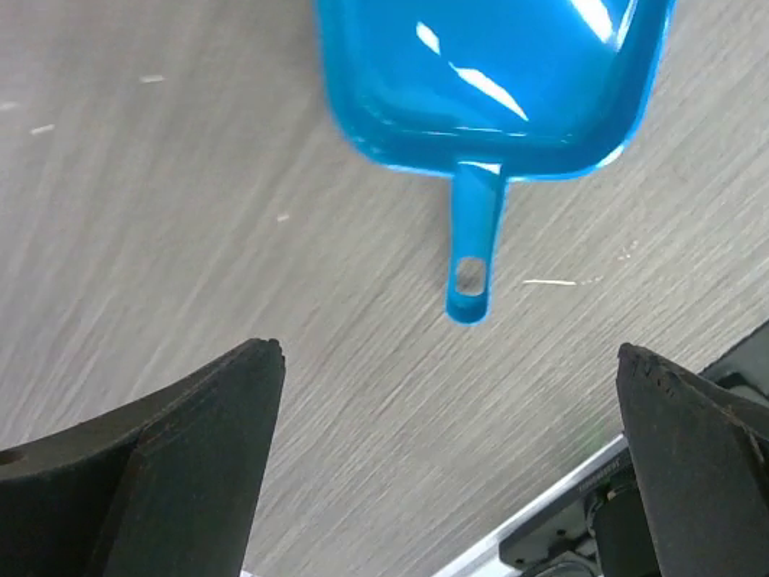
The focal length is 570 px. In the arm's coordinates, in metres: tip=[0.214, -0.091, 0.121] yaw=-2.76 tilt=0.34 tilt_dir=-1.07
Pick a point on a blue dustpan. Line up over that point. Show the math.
Blue dustpan: at (493, 57)
Going straight down, the gripper lands at: (462, 207)
Offset right in the image ≈ 0.011 m
Offset up in the image ≈ 0.056 m
Image right, in the arm's axes = (cos(yaw), sin(yaw)) = (cos(-2.76), sin(-2.76)) = (-0.928, -0.372)
Image up, in the arm's axes = (-sin(yaw), cos(yaw)) = (0.372, -0.928)
Move = offset right × image right + offset up × image up = 0.011 × (-0.928, -0.372) + 0.056 × (0.372, -0.928) = (0.011, -0.056) m
Goal = tip + move = (0.214, -0.091) + (0.011, -0.056) = (0.225, -0.147) m
Length of the move = √(0.011² + (-0.056)²) = 0.057 m
Lined up to begin with (within 0.02 m)? 0.057 ≥ 0.02, so no
